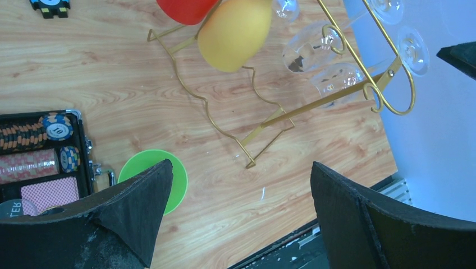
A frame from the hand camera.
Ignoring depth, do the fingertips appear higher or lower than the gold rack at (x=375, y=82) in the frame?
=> lower
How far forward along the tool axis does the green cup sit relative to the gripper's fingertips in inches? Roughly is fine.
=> 4
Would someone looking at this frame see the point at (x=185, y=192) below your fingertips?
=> yes
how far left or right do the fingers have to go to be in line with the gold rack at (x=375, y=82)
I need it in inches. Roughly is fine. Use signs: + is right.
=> 6
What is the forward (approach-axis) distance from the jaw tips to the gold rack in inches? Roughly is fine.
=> 6
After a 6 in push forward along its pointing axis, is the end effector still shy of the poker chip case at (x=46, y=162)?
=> no
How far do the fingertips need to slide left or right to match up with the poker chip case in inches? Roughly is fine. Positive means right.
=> -11
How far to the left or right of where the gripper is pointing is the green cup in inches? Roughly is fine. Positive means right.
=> -5
